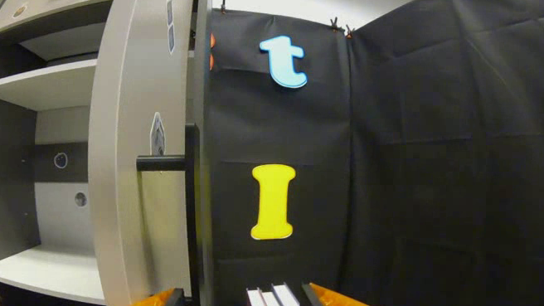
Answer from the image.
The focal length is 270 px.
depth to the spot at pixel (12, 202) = 41.9 cm
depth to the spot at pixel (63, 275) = 36.7 cm
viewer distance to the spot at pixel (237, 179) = 106.2 cm
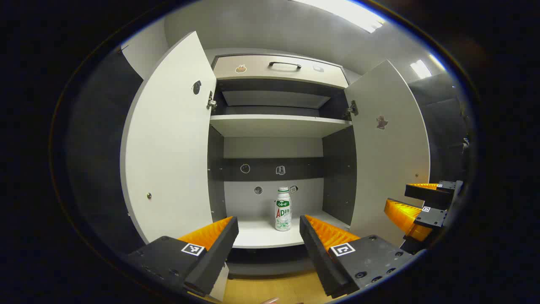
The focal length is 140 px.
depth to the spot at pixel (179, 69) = 15.7 cm
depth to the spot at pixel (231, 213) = 59.3 cm
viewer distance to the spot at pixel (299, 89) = 47.2 cm
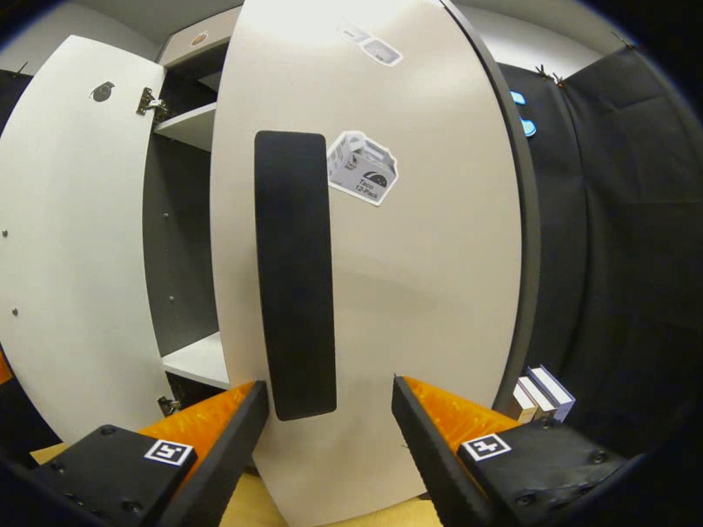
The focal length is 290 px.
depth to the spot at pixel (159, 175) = 36.9 cm
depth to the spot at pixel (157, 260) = 38.0 cm
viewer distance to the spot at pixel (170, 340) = 40.2 cm
